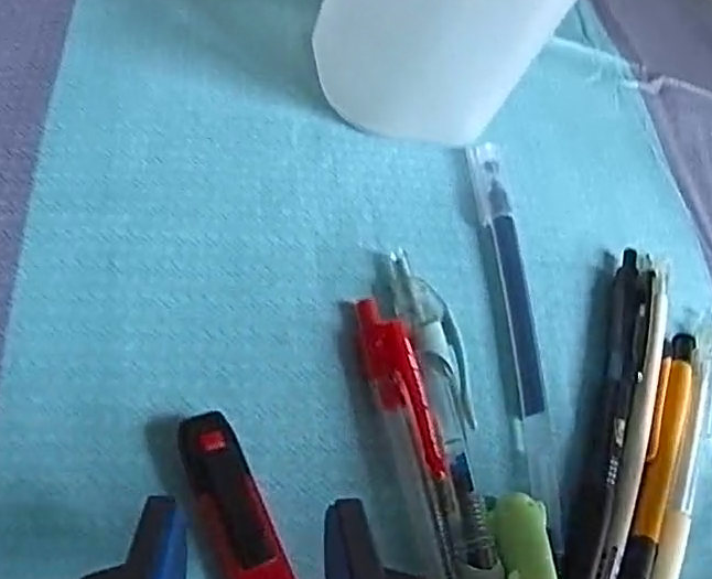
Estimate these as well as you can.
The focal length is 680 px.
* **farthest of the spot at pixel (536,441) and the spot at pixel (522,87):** spot at pixel (522,87)
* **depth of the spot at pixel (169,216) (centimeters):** 18
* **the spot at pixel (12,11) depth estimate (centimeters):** 20
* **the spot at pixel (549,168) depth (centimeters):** 25
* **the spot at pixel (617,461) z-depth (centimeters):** 18
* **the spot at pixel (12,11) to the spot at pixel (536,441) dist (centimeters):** 22
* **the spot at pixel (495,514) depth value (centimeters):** 16
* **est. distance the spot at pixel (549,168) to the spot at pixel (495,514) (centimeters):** 14
